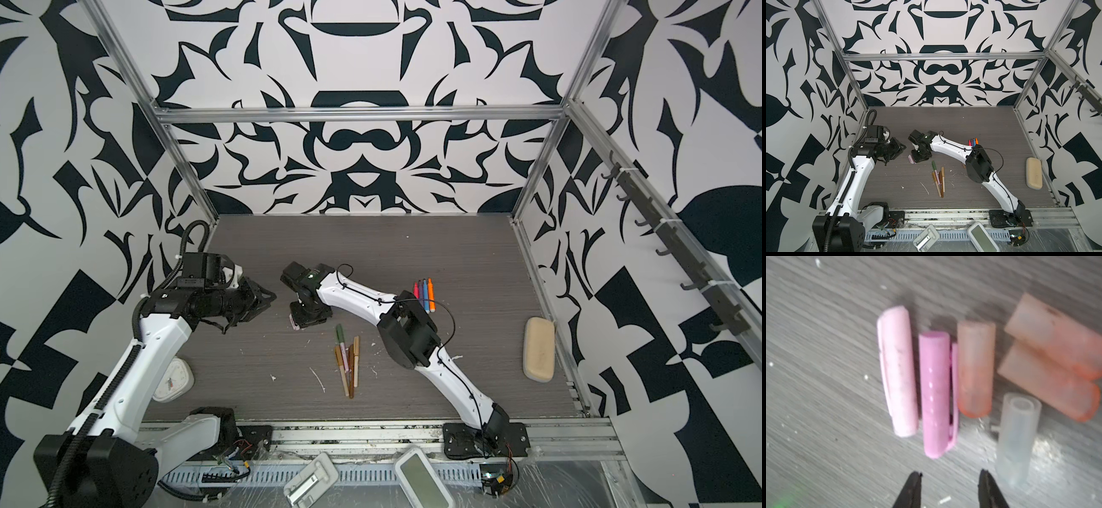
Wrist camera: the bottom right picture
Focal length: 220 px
[request] In gripper-forward terms, how far away is the pale pink cap at pixel <896, 371> from the tips? Measure in metres. Use a full sentence.
[reply] Moving straight along its axis, the tool tip reaches the level of the pale pink cap at pixel <896, 371> after 0.025 metres.
[request] the move, not forward, that aims the claw at the pale pink cap at pixel <896, 371>? Measure in metres. Use a full sentence.
[reply] You point straight at the pale pink cap at pixel <896, 371> after moving 0.024 metres left and 0.036 metres up.
[request] Gripper needs to face the brighter pink cap at pixel <935, 395>. What's the shift across and up/down? Measure in metres. Use a full sentence.
[reply] Lining up the fingers on the brighter pink cap at pixel <935, 395> means moving them 0.006 metres left and 0.028 metres up.
[request] By how much should the gripper move forward to bring its tips level with the brighter pink cap at pixel <935, 395>? Measure in metres. Use a full sentence.
[reply] The forward offset of the brighter pink cap at pixel <935, 395> from the gripper's fingertips along the gripper's pointing direction is 0.020 metres.
